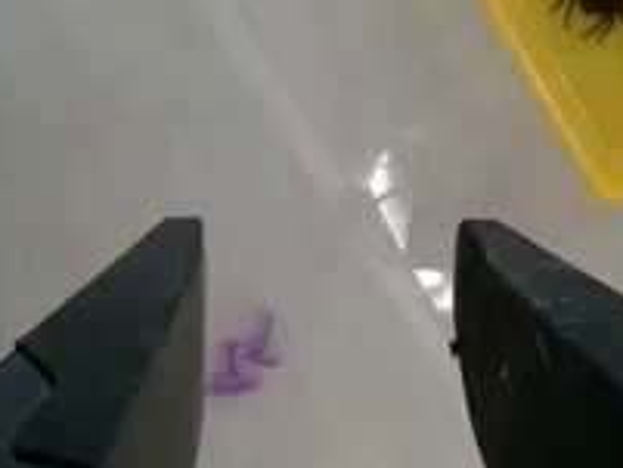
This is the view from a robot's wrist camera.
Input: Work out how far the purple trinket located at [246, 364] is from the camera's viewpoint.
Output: 443 mm
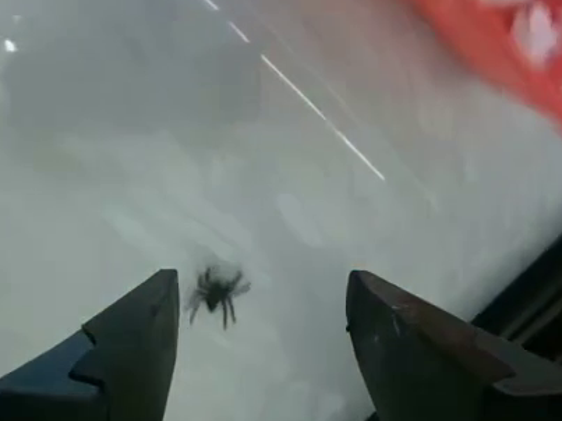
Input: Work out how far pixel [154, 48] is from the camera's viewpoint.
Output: 165 mm
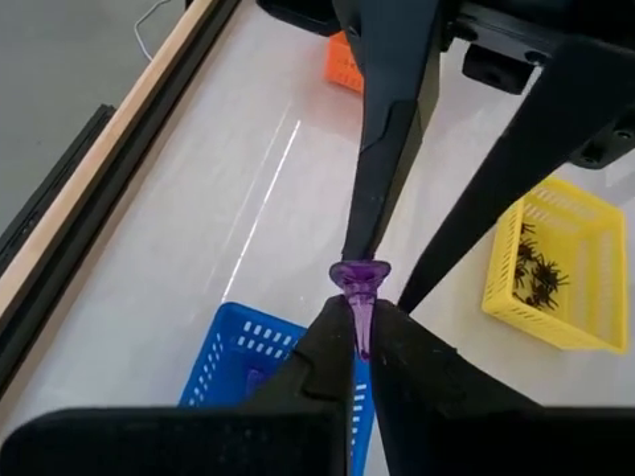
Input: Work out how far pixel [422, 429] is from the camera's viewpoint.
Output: 63 mm
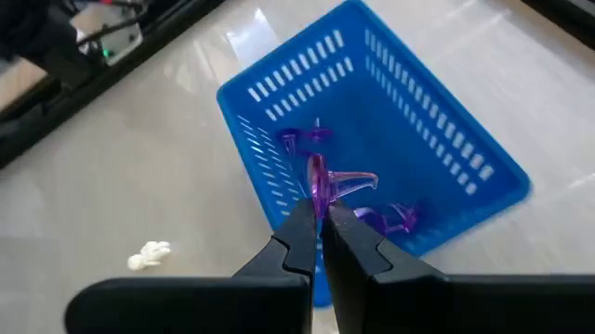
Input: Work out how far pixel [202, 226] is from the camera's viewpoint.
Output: 246 mm
